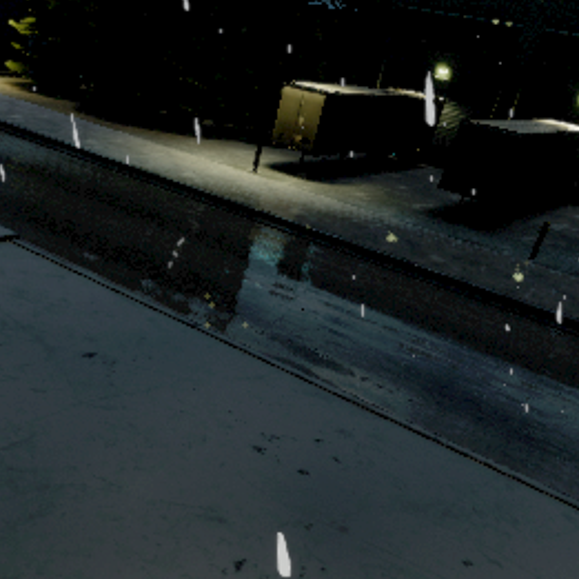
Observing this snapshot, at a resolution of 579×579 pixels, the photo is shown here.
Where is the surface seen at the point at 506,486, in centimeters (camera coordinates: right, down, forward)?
(85, 80, 292)

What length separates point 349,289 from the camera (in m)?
20.1

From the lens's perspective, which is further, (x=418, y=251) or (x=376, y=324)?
(x=418, y=251)

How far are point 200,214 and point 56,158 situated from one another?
7.33 m

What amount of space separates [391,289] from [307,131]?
14.1 metres

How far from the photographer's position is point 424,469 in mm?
2893

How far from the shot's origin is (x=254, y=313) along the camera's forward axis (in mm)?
16723

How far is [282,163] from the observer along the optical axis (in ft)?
120

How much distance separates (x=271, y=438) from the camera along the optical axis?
9.27 ft

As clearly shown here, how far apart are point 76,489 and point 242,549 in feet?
1.91

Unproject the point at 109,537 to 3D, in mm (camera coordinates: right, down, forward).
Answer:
(-538, 745, 2004)

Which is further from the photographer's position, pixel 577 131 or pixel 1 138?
pixel 577 131

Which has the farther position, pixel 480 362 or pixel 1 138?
pixel 1 138

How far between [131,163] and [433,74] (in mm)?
23237

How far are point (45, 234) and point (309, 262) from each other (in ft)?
25.0

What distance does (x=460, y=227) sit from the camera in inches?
1212

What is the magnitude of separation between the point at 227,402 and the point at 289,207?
948 inches

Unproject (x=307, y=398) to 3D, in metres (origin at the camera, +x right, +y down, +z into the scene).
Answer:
(0.07, 0.50, 3.25)

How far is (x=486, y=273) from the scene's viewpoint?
2379 cm

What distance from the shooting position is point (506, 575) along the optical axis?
2353 millimetres

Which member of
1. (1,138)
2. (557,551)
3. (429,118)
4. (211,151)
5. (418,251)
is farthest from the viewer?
(211,151)

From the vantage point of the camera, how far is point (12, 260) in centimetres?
402

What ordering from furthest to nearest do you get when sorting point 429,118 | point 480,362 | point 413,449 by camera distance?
point 480,362, point 413,449, point 429,118
